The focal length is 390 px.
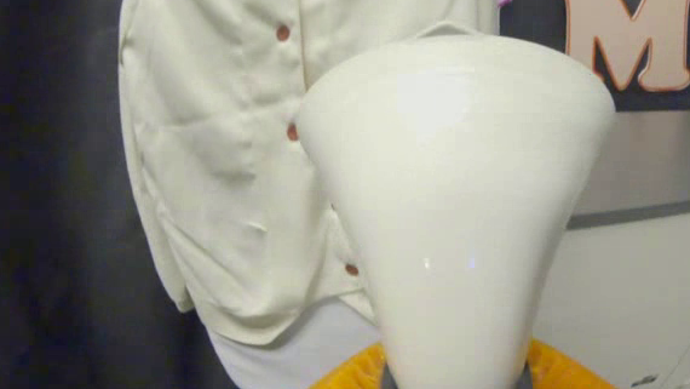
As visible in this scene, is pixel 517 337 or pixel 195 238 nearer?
pixel 517 337

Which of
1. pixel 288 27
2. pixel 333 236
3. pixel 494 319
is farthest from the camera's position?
pixel 333 236

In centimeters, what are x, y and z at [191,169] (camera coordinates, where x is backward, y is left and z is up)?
(-36.0, 15.2, 2.5)

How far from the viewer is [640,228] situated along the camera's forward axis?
25.1 centimetres

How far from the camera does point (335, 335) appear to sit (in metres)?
0.419

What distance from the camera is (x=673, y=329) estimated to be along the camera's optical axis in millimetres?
304

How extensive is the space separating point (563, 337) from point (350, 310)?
0.737ft

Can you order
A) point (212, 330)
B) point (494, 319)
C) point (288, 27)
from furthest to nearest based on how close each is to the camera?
point (212, 330), point (288, 27), point (494, 319)

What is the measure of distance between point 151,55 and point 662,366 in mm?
734

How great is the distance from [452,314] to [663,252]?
0.298 metres

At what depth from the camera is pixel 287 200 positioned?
354 mm

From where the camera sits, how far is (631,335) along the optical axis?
12.40 inches

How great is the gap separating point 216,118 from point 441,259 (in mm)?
293

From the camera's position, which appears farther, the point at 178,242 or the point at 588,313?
the point at 178,242

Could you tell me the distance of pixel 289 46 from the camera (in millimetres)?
293

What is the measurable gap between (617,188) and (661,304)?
16.5 cm

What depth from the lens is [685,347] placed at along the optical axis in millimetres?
320

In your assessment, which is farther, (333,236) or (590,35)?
(590,35)

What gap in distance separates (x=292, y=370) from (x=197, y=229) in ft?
0.789

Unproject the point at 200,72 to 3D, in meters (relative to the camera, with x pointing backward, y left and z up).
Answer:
(-0.319, 0.138, 0.118)

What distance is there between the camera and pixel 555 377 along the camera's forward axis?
9.4 centimetres

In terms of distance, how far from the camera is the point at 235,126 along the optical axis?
13.17 inches

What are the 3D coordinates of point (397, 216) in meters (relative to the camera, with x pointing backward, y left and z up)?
(-0.102, -0.014, -0.007)
